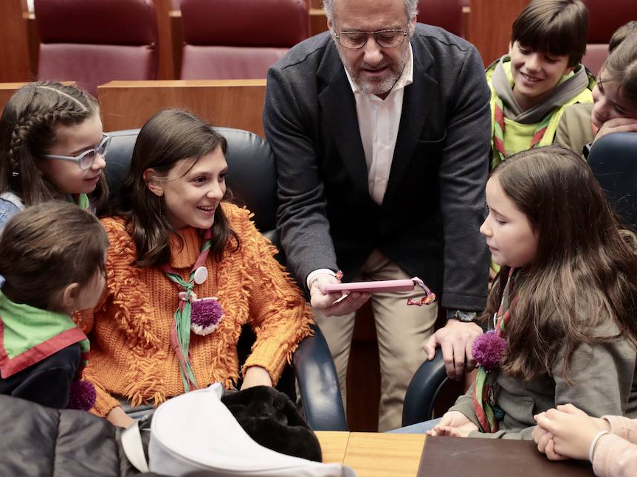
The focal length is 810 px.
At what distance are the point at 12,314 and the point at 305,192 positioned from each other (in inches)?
20.7

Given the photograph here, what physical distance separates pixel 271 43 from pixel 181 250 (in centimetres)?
127

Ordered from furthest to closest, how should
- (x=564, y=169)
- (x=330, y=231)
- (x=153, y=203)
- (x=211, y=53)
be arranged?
(x=211, y=53), (x=330, y=231), (x=153, y=203), (x=564, y=169)

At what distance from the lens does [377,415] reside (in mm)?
1602

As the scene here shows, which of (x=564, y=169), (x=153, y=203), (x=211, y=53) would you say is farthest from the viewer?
(x=211, y=53)

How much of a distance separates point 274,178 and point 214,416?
64 centimetres

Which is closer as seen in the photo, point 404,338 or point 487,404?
point 487,404

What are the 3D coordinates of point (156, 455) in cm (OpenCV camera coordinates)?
(-14, 18, 70)

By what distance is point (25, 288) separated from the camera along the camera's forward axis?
947 mm

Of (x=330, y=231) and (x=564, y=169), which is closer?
(x=564, y=169)

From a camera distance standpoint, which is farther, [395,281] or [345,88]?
[345,88]

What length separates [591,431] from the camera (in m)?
0.73

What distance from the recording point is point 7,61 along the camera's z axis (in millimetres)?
2569

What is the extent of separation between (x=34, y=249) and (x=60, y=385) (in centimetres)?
16

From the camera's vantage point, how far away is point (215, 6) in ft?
7.74

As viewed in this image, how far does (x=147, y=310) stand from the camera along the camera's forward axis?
3.86ft

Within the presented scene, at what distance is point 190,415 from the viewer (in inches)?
29.1

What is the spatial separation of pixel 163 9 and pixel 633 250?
2.17 meters

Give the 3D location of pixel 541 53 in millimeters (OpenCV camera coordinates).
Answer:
(415, -345, 1487)

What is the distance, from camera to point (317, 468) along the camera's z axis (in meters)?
0.66

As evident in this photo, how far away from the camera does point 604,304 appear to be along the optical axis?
2.97 ft

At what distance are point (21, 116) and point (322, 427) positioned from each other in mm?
581

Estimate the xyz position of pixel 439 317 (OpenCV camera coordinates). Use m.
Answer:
(0.22, 0.15, 1.50)
